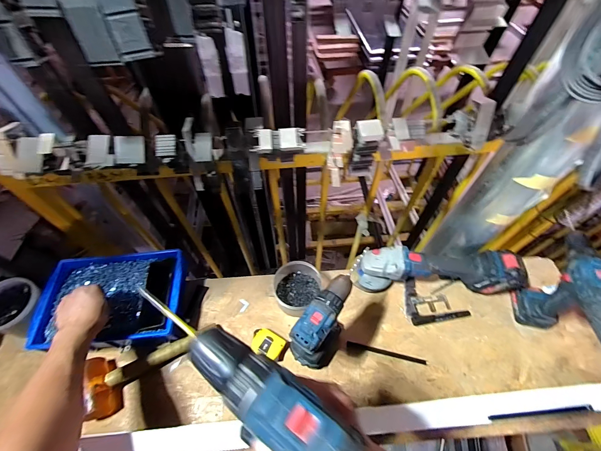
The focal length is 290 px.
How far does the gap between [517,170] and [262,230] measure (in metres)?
0.852

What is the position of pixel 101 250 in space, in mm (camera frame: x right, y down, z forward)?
(-730, 91, 1071)

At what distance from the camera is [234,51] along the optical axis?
582mm

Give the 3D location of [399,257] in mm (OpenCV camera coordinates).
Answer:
(230, 75, 680)

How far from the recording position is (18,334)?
70.6 cm

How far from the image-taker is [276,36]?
0.652 meters

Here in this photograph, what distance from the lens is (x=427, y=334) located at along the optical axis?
679mm

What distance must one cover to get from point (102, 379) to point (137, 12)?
0.669m

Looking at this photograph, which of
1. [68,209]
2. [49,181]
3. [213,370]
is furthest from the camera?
[68,209]

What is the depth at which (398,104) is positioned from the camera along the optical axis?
149.8 cm

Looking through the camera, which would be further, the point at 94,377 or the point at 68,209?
the point at 68,209

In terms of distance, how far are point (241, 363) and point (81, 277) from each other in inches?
27.32

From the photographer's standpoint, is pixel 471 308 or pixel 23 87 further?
pixel 471 308

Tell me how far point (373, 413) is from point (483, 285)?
40.3cm

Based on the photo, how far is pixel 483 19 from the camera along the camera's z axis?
17.04 inches

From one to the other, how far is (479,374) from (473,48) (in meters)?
0.643

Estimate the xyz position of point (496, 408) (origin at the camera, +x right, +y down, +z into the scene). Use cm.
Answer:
(32.8, 30.8, 49.0)

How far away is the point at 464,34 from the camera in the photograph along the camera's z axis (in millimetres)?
456

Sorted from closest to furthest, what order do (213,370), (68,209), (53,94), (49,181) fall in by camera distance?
(213,370) → (53,94) → (49,181) → (68,209)

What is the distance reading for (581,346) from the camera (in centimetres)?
66.3

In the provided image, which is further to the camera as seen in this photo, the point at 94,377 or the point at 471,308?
the point at 471,308

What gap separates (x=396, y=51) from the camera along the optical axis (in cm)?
122.9

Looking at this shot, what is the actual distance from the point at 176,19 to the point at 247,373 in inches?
17.13
